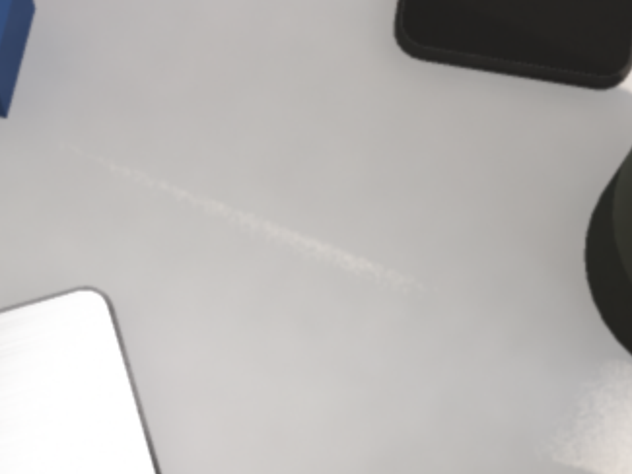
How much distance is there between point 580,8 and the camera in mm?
538

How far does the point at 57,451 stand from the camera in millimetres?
490

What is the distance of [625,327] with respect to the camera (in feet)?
1.66

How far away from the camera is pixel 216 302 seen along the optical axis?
20.33 inches

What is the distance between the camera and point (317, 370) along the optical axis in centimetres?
51.2
